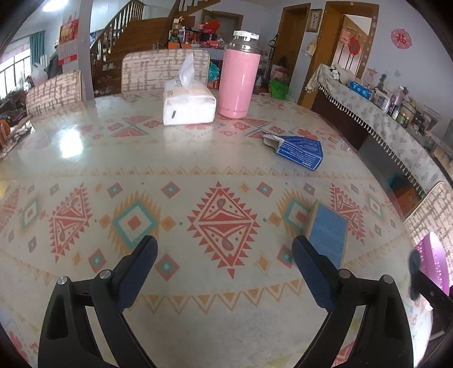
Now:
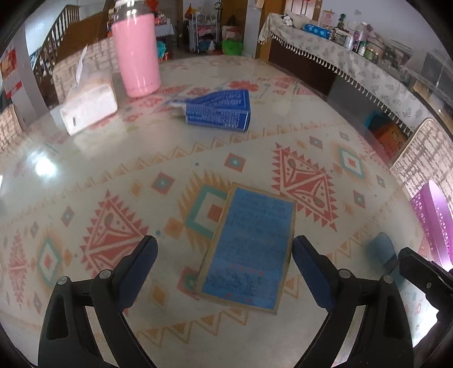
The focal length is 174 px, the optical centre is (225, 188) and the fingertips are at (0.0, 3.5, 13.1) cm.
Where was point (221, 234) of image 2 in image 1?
[311, 229]
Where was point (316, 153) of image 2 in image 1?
[354, 195]
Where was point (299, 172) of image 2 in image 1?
[344, 204]
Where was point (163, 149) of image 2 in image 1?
[261, 166]
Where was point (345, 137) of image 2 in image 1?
[372, 189]
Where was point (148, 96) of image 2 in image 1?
[237, 120]
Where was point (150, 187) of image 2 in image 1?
[256, 189]
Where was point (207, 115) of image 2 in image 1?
[294, 152]
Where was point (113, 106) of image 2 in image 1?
[211, 117]
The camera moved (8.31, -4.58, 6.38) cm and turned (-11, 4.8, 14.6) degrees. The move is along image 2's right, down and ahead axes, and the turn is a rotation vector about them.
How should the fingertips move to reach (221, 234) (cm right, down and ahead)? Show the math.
Same point in image 1: (311, 229)
Lens distortion: too large to triangulate
Depth by eye: about 11.0 cm
Right of the camera = (x - centre x) * depth / focal length = (221 - 225) * 11.0 / 174 = -0.3 cm
Down from the camera = (y - centre y) * depth / focal length = (234 - 188) * 11.0 / 174 = 2.9 cm
From the fingertips = (right, down, depth) - fingertips = (-0.3, 2.9, 11.0) - (0.0, 3.5, 13.1) = (-0.3, -0.6, -2.1) cm
Between the fingers? maybe
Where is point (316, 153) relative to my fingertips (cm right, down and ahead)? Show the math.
Same point in image 1: (354, 195)
Lens distortion: too large to triangulate
Depth by eye: about 18.7 cm
Right of the camera: about 10.9 cm
Down from the camera: about -4.2 cm
From the fingertips = (right, down, depth) - fingertips = (10.9, -4.2, 18.7) - (0.0, 3.5, 13.1) = (10.9, -7.7, 5.6) cm
Between the fingers? no
